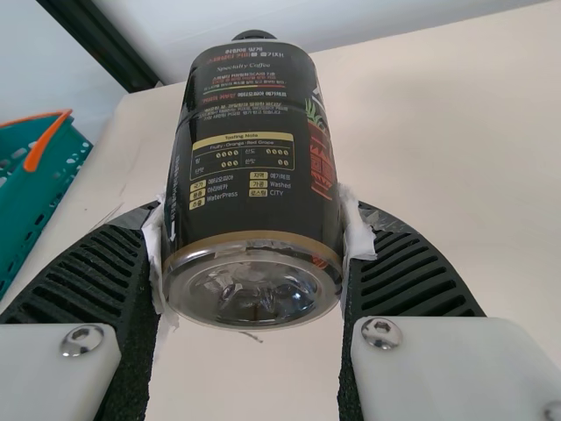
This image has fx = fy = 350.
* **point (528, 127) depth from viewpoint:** 24.8 centimetres
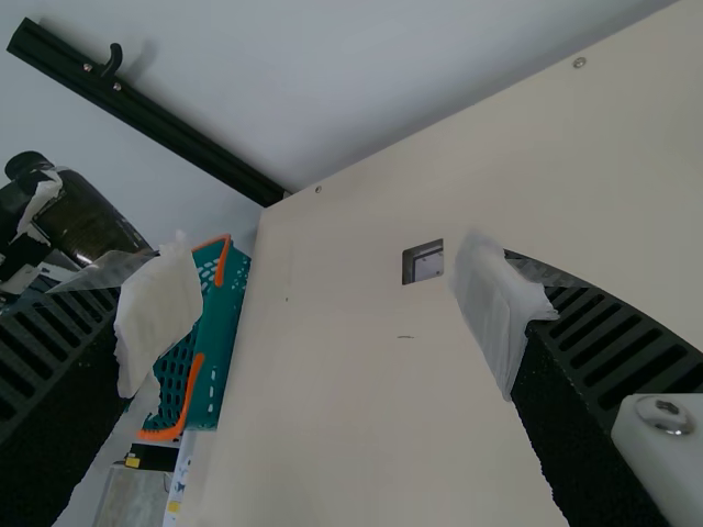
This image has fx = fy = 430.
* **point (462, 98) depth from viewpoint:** 64.5 centimetres
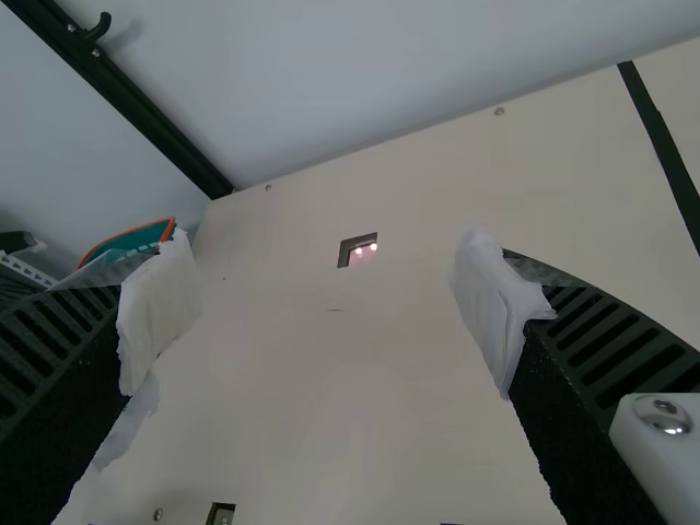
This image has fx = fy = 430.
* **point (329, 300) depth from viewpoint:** 60.2 centimetres
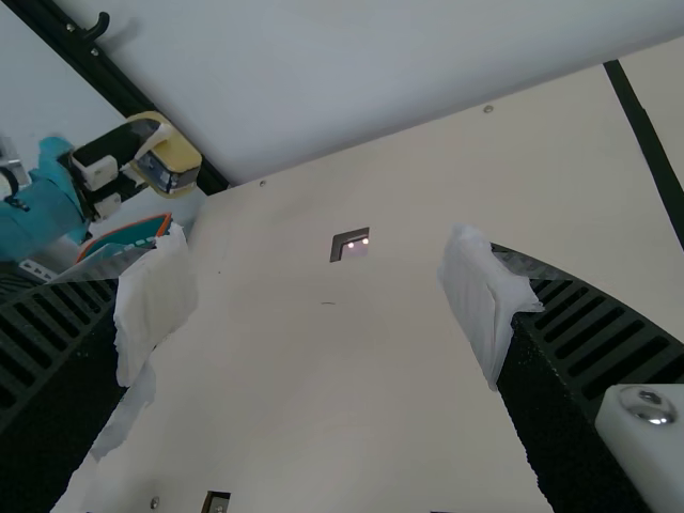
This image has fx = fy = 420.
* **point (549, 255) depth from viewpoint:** 46.8 centimetres
